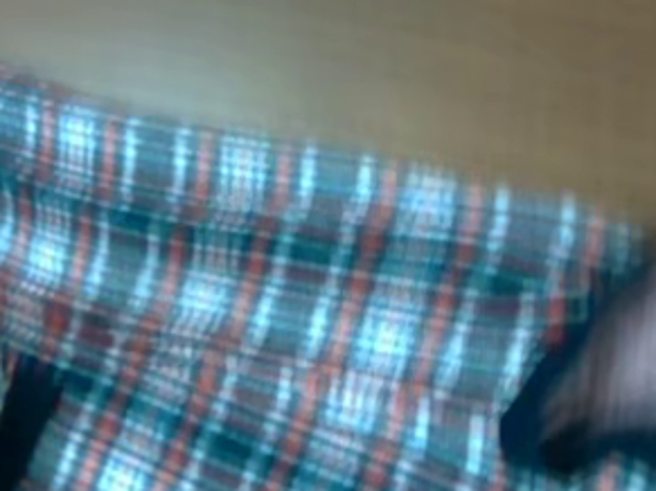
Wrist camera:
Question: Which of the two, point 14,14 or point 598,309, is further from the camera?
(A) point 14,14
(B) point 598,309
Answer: (A)

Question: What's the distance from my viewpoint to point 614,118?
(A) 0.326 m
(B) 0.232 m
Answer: (A)

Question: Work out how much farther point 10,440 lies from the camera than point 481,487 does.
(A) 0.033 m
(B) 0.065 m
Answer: (B)

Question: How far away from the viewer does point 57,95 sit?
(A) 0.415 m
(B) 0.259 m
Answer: (A)

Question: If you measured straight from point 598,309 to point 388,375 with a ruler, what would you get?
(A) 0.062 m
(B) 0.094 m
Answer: (B)

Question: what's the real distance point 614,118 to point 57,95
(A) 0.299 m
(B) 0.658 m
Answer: (A)

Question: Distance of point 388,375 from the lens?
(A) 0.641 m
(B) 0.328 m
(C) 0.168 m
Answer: (B)

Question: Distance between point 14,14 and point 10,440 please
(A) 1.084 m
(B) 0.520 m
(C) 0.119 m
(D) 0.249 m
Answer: (D)

